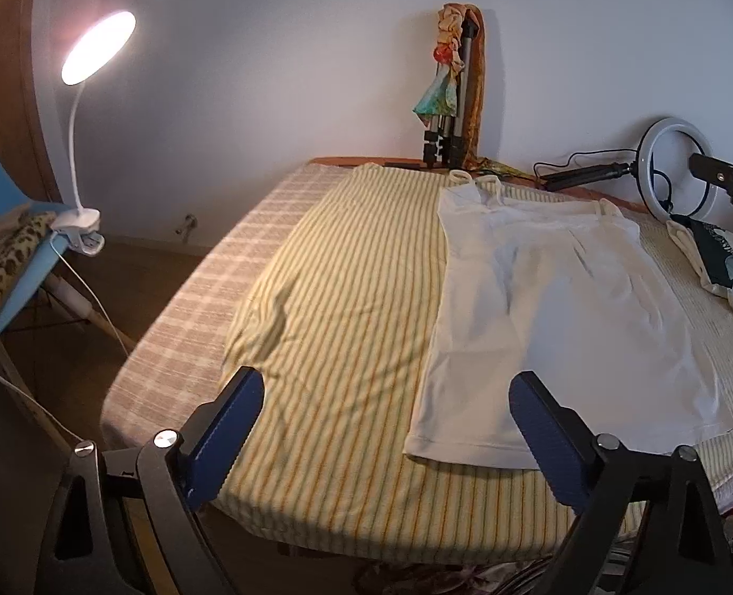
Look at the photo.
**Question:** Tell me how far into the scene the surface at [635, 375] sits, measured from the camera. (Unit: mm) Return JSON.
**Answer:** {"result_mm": 220}

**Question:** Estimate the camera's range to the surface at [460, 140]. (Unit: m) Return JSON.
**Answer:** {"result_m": 0.523}

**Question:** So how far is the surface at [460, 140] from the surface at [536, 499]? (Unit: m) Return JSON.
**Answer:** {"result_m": 0.556}

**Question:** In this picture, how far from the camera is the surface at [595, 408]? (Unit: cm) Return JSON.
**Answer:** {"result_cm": 20.6}

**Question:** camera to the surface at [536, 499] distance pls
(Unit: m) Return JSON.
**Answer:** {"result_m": 0.166}

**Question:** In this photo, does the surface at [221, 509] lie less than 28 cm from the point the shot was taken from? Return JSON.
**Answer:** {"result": true}

